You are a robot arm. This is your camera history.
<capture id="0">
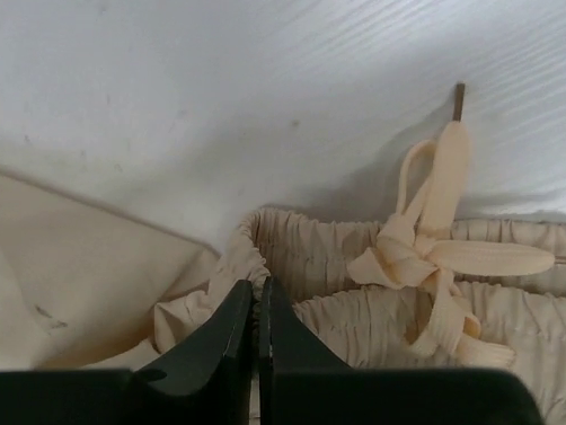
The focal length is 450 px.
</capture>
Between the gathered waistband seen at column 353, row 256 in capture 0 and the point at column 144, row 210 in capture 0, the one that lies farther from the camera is the point at column 144, row 210 in capture 0.
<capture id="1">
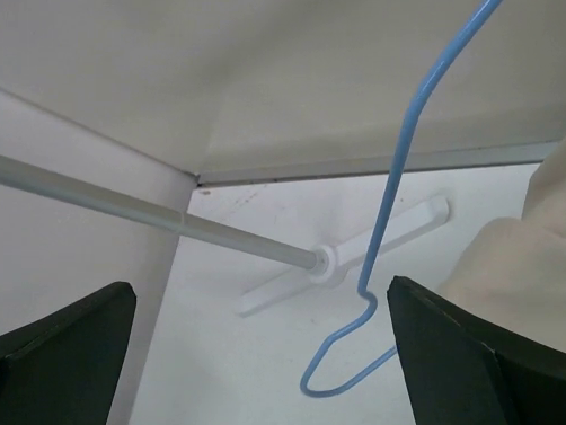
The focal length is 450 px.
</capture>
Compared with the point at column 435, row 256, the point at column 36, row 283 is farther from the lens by 12.0 in.
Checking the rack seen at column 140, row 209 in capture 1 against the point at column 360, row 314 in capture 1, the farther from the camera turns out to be the point at column 360, row 314 in capture 1.
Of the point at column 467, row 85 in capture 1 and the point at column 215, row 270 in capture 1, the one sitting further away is the point at column 215, row 270 in capture 1.
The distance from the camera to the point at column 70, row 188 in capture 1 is 14.3 in.
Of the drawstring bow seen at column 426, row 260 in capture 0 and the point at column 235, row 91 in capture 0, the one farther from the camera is the point at column 235, row 91 in capture 0.
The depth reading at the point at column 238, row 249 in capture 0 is 6.7 in.
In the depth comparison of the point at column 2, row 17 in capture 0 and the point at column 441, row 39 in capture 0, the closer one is the point at column 441, row 39 in capture 0.
